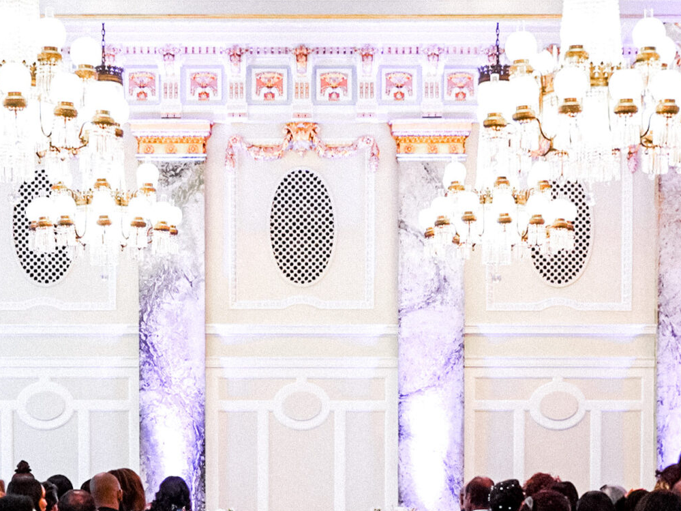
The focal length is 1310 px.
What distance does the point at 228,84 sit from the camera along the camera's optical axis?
14.9 m

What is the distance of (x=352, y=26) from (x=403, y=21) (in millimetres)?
456

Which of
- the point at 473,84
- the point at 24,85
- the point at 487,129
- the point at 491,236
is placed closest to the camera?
the point at 24,85

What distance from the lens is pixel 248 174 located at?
51.1ft

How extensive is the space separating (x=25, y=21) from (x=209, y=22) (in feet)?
15.2

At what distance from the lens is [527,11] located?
34.0 feet

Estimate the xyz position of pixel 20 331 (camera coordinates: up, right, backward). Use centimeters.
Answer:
(-91, -377, -1548)

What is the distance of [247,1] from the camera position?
10395 millimetres

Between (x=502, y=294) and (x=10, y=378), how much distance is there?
19.4 ft

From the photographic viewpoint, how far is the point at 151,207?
1207 cm

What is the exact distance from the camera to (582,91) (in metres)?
7.12

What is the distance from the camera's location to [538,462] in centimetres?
1546

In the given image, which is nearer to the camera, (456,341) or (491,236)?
(491,236)

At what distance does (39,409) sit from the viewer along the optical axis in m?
15.4

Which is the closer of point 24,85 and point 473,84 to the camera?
point 24,85

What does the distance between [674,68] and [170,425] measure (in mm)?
8692

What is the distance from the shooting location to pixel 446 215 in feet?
40.4

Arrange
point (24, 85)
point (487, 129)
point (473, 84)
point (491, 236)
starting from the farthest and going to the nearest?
point (473, 84) > point (491, 236) > point (487, 129) > point (24, 85)

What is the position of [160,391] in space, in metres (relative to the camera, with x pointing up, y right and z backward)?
(-1.56, -2.07, -15.04)

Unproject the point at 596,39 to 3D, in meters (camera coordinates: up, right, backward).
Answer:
(1.06, 1.27, -6.62)

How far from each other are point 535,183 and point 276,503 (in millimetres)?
6152

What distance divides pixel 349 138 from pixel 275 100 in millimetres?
1140
